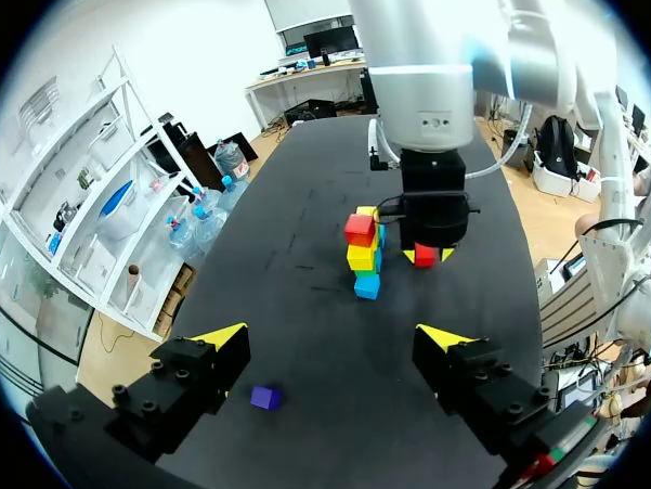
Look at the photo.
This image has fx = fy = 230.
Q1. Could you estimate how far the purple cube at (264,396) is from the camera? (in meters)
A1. 0.256 meters from the camera.

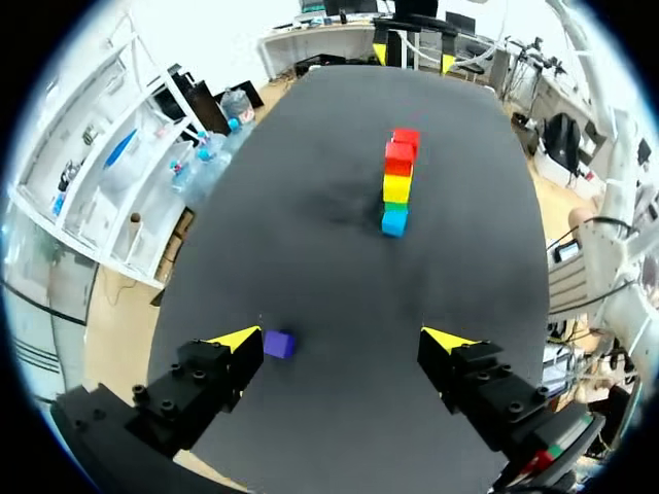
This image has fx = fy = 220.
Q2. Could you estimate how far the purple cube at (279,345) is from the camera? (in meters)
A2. 0.240 meters from the camera.

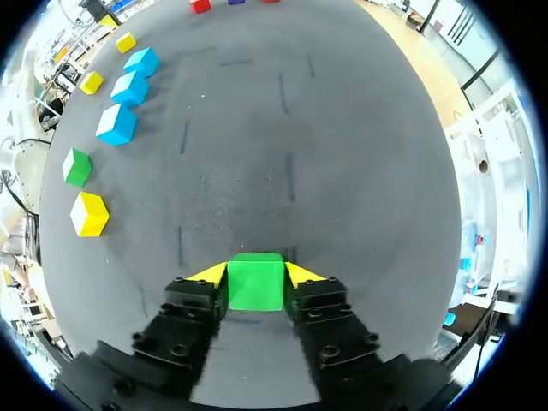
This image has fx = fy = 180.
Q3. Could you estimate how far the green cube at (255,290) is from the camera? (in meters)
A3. 0.086 meters from the camera.

